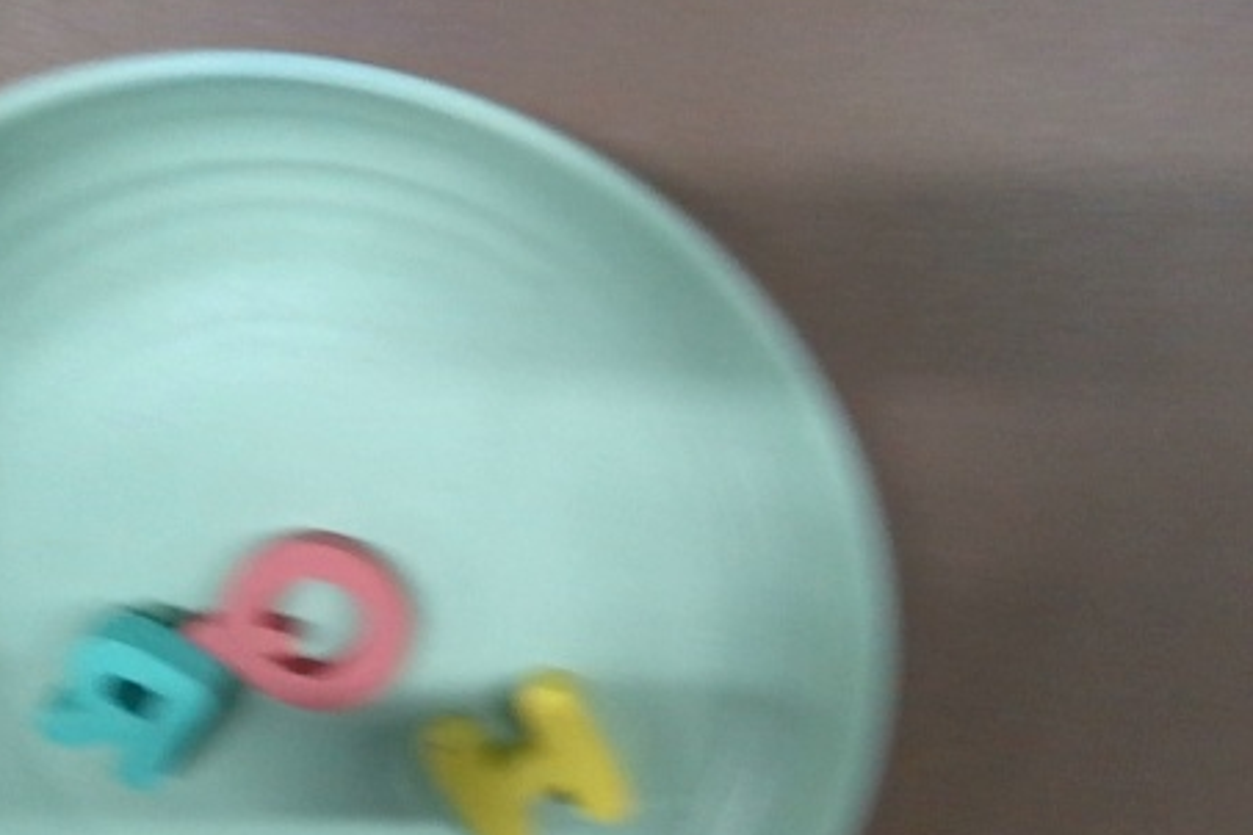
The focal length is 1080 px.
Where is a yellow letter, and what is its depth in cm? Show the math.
Pixel: (529, 767)
Endpoints: (449, 806), (603, 736)
Size in the image = sqrt((603 - 449)^2 + (806 - 736)^2) = 169 px
Real size: about 3.1 cm
Depth = focal length * real size / size in the image = 1080 * 3.1 / 169 = 19.8 cm
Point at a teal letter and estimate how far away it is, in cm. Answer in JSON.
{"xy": [139, 695], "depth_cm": 19.4}
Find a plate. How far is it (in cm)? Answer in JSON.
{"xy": [269, 294], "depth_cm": 17.7}
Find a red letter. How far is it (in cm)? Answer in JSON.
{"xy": [311, 626], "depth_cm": 19.6}
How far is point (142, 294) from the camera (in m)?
0.177
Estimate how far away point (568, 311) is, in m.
0.174
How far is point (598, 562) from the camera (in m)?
0.191
